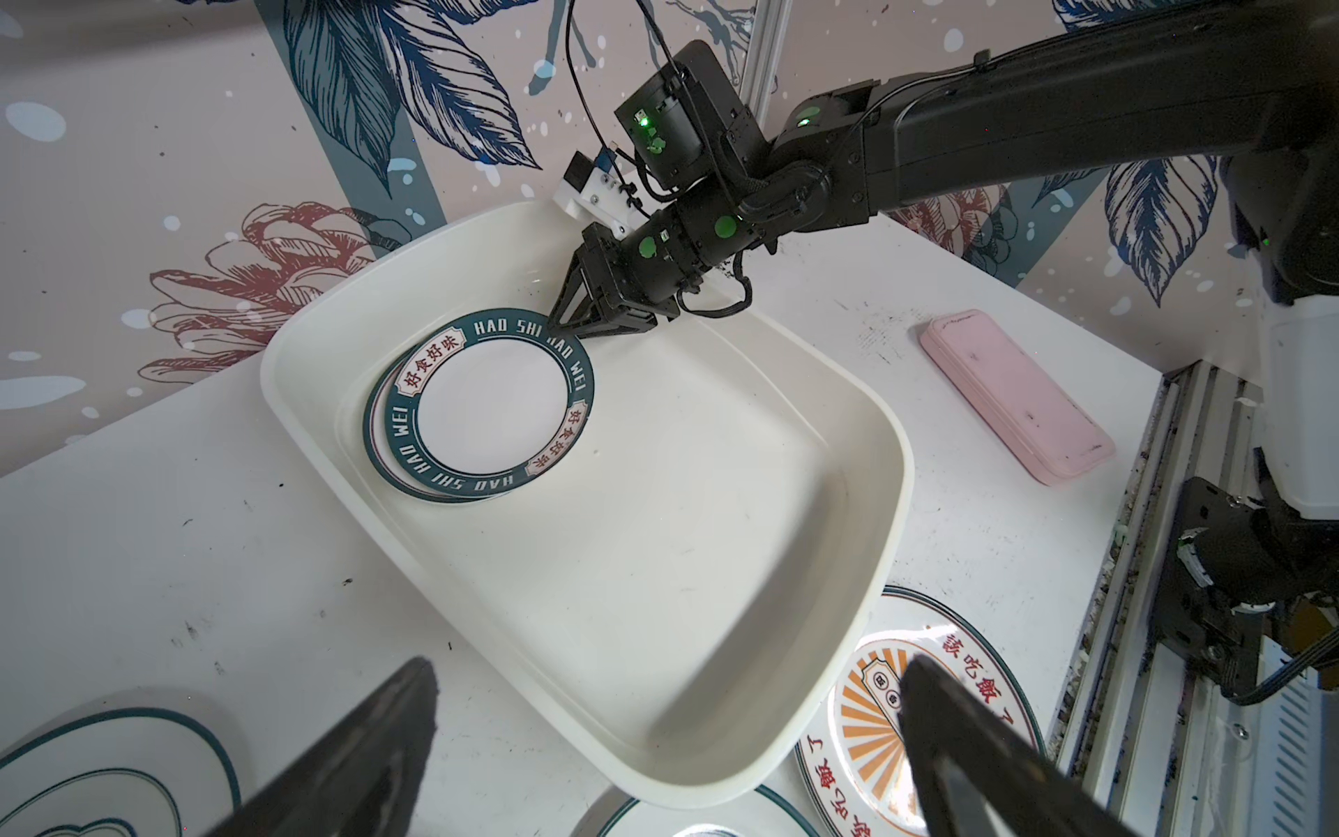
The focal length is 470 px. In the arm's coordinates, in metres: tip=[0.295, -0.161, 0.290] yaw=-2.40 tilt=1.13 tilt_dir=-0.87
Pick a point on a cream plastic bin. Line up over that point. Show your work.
Cream plastic bin: pixel (710, 794)
Where the gripper would land: (635, 755)
Error right in the picture ≈ 0.037 m
Error up in the picture ≈ -0.015 m
Picture right, in the arm's axes = (cos(yaw), sin(yaw)) = (cos(-2.40), sin(-2.40)) = (-0.737, -0.675)
Picture up, in the arm's axes = (-sin(yaw), cos(yaw)) = (0.675, -0.737)
Move = error right × picture right + error up × picture up = 0.037 × (-0.737, -0.675) + (-0.015) × (0.675, -0.737) = (-0.037, -0.014) m
Goal = tip + move = (0.295, -0.161) + (-0.037, -0.014) = (0.258, -0.175) m
Length of the move = √((-0.037)² + (-0.014)²) = 0.040 m
Lined up before moving (within 0.02 m)? 0.040 ≥ 0.02, so no
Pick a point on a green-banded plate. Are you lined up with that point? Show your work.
Green-banded plate: pixel (482, 405)
Where the gripper would land: (635, 755)
Error right in the picture ≈ -0.148 m
Error up in the picture ≈ 0.256 m
Picture right, in the arm's axes = (cos(yaw), sin(yaw)) = (cos(-2.40), sin(-2.40)) = (-0.737, -0.675)
Picture up, in the arm's axes = (-sin(yaw), cos(yaw)) = (0.675, -0.737)
Move = error right × picture right + error up × picture up = -0.148 × (-0.737, -0.675) + 0.256 × (0.675, -0.737) = (0.282, -0.089) m
Goal = tip + move = (0.295, -0.161) + (0.282, -0.089) = (0.577, -0.250) m
Length of the move = √(0.282² + (-0.089)²) = 0.296 m
Lined up (within 0.02 m)? 0.296 ≥ 0.02, so no
